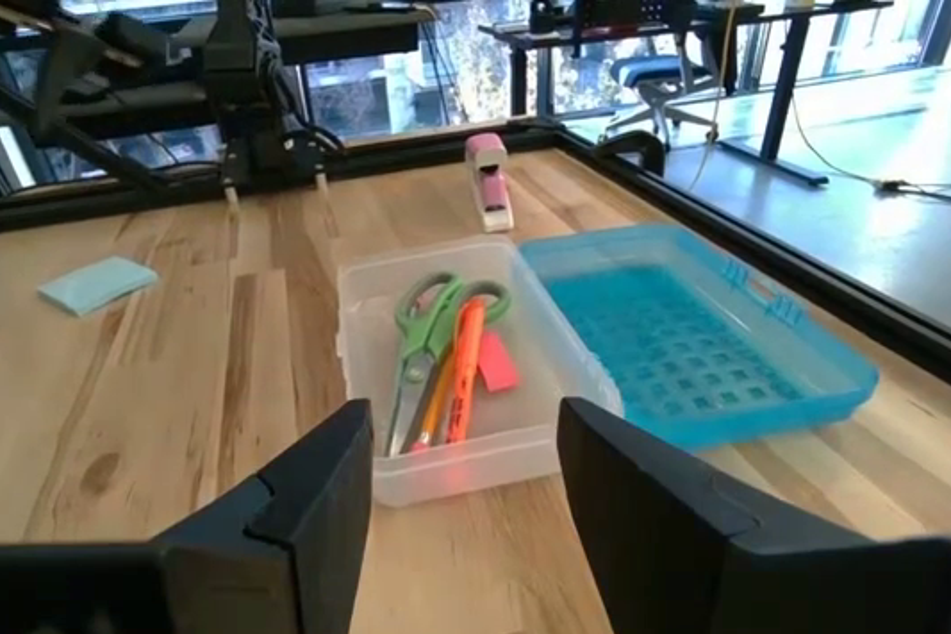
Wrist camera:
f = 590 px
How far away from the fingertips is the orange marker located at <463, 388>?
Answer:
0.224 m
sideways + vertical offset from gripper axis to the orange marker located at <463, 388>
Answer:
0.014 m right, 0.094 m down
